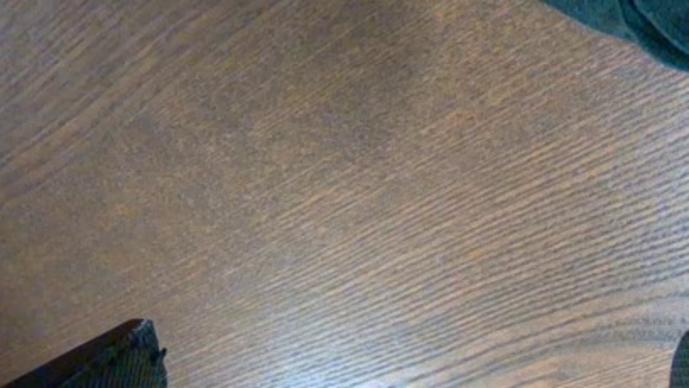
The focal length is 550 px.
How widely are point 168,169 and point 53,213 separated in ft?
0.221

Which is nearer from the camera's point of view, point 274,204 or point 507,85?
point 507,85

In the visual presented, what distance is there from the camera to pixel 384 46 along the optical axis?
0.183 metres

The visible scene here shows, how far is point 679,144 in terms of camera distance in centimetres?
15.9

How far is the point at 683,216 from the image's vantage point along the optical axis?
0.166 metres

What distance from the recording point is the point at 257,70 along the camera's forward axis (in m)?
0.203

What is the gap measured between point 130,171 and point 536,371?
180 mm

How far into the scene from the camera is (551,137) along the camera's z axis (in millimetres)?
173

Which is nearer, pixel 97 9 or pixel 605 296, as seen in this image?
pixel 605 296

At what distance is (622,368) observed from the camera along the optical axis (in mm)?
190

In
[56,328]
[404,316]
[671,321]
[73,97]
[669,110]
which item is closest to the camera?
[669,110]

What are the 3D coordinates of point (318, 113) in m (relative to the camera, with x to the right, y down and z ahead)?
(-0.009, -0.029, 0.200)

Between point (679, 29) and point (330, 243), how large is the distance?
14.1 centimetres

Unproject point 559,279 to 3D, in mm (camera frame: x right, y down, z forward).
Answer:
(76, 30, 188)

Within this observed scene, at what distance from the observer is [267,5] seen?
0.636 feet

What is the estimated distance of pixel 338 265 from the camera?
218mm

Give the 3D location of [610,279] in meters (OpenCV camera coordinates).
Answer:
(0.092, 0.030, 0.181)

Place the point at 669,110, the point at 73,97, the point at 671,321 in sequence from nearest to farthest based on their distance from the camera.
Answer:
the point at 669,110, the point at 671,321, the point at 73,97

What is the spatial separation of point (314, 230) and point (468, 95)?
0.262 ft

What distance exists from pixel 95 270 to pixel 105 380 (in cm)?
19.5

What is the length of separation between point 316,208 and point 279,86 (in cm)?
4.8

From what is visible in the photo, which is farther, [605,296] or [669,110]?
[605,296]

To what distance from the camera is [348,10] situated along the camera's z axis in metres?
0.184
